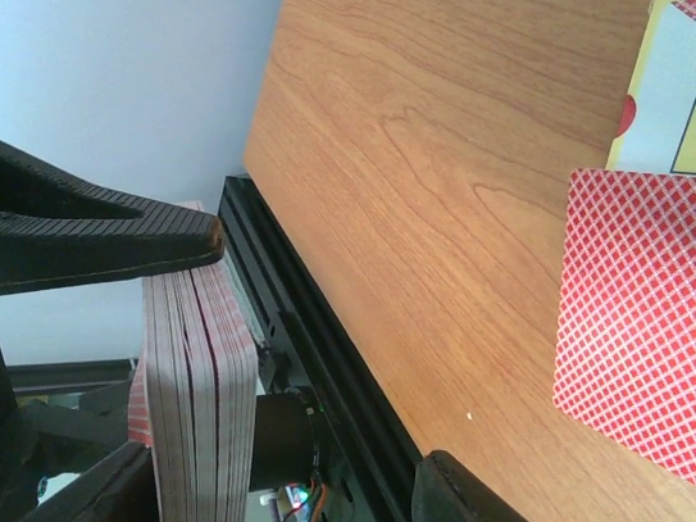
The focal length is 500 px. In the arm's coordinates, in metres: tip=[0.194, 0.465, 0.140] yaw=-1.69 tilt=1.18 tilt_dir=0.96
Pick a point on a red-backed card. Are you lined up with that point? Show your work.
Red-backed card: pixel (626, 341)
Spot straight below the gripper: (670, 416)
Error right in the image ≈ -0.010 m
Error up in the image ≈ 0.022 m
Image right, in the arm's axes = (cos(yaw), sin(yaw)) = (cos(-1.69), sin(-1.69)) = (-0.119, -0.993)
Image up, in the arm's axes = (-sin(yaw), cos(yaw)) = (0.993, -0.119)
Move = error right * image right + error up * image up = -0.010 * (-0.119, -0.993) + 0.022 * (0.993, -0.119) = (0.023, 0.007) m
Goal = tip + move = (0.194, 0.465) + (0.023, 0.007) = (0.217, 0.472) m
Distance to move = sqrt(0.023^2 + 0.007^2) = 0.024 m
Lined up (within 0.02 m)? 0.024 >= 0.02, so no
